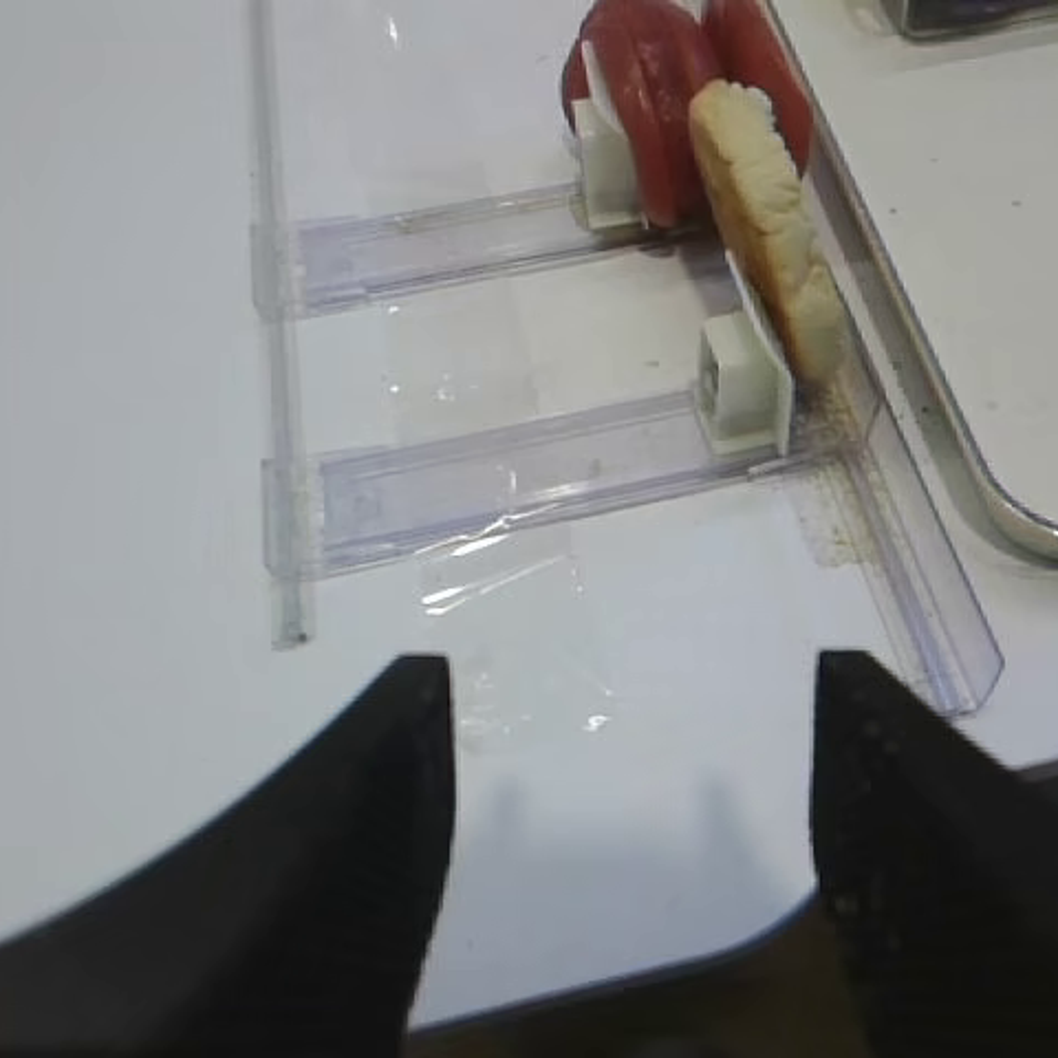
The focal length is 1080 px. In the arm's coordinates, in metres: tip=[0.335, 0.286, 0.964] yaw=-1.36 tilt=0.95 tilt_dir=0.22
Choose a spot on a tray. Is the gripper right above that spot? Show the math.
Tray: pixel (419, 241)
Where the gripper would land: (642, 969)
Offset right in the image ≈ -0.074 m
Offset up in the image ≈ 0.238 m
Image right, in the arm's axes = (cos(yaw), sin(yaw)) = (cos(-1.36), sin(-1.36)) = (0.209, -0.978)
Image up, in the arm's axes = (-sin(yaw), cos(yaw)) = (0.978, 0.209)
Move = offset right × image right + offset up × image up = -0.074 × (0.209, -0.978) + 0.238 × (0.978, 0.209) = (0.217, 0.122) m
Goal = tip + move = (0.335, 0.286) + (0.217, 0.122) = (0.552, 0.408) m
Length of the move = √(0.217² + 0.122²) = 0.249 m
Lined up (within 0.02 m)? 0.249 ≥ 0.02, so no
